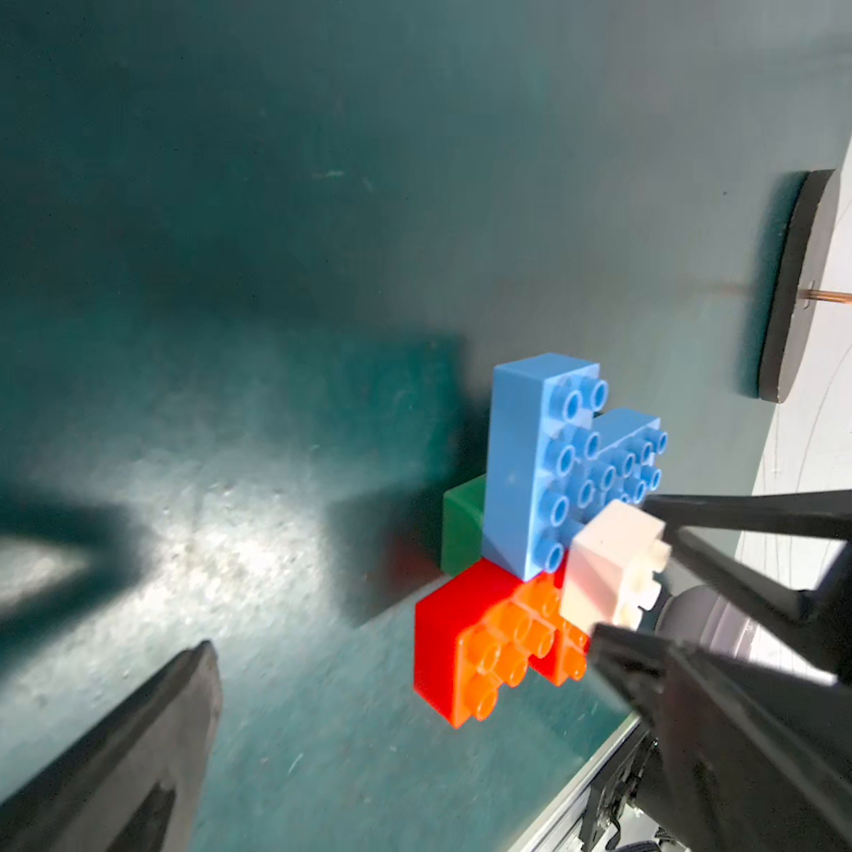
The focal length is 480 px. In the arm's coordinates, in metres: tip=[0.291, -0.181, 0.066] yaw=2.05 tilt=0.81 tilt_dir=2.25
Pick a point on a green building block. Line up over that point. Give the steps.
Green building block: at (463, 501)
Going straight down, the gripper lands at: (298, 562)
Gap right in the picture ~ 0.057 m
Gap up in the picture ~ 0.000 m
Picture right, in the arm's axes = (cos(yaw), sin(yaw)) = (cos(2.05), sin(2.05)) = (-0.461, 0.887)
Picture up, in the arm's axes = (-sin(yaw), cos(yaw)) = (-0.887, -0.461)
Move = gap right * picture right + gap up * picture up = 0.057 * (-0.461, 0.887) + 0.000 * (-0.887, -0.461) = (-0.026, 0.051) m
Target = tip + move = (0.291, -0.181) + (-0.026, 0.051) = (0.265, -0.130) m
Length of the move = sqrt((-0.026)**2 + 0.051**2) = 0.057 m
Lined up already (within 0.02 m)? 0.057 >= 0.02, so no
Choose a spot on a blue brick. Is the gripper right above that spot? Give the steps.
Blue brick: at (549, 395)
Going straight down, the gripper lands at: (298, 562)
Gap right in the picture ~ 0.059 m
Gap up in the picture ~ 0.042 m
Picture right, in the arm's axes = (cos(yaw), sin(yaw)) = (cos(2.05), sin(2.05)) = (-0.461, 0.887)
Picture up, in the arm's axes = (-sin(yaw), cos(yaw)) = (-0.887, -0.461)
Move = gap right * picture right + gap up * picture up = 0.059 * (-0.461, 0.887) + 0.042 * (-0.887, -0.461) = (-0.064, 0.033) m
Target = tip + move = (0.291, -0.181) + (-0.064, 0.033) = (0.227, -0.148) m
Length of the move = sqrt((-0.064)**2 + 0.033**2) = 0.072 m
Lined up (within 0.02 m)? 0.072 >= 0.02, so no
